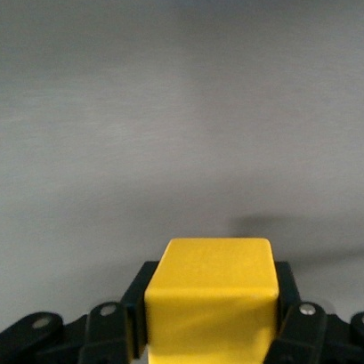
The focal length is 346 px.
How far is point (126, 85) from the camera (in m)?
0.203
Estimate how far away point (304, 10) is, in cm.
19.1
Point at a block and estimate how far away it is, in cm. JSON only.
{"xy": [211, 290], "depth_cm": 12.7}
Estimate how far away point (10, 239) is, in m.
0.221
